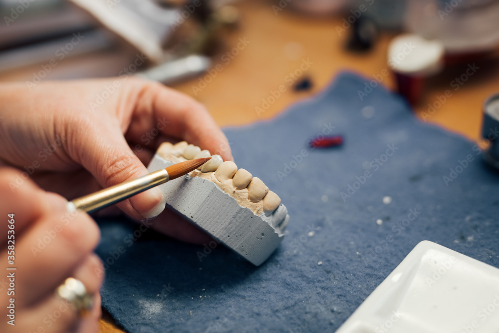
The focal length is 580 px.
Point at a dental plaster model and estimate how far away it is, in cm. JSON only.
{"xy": [224, 201], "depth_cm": 22.7}
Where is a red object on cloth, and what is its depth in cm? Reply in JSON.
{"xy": [326, 142], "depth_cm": 31.9}
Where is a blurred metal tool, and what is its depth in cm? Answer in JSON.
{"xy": [177, 69], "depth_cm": 39.2}
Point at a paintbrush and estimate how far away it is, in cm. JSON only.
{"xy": [133, 186], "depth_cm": 20.9}
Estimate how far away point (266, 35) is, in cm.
45.2
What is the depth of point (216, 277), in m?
0.24
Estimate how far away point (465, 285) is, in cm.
21.3
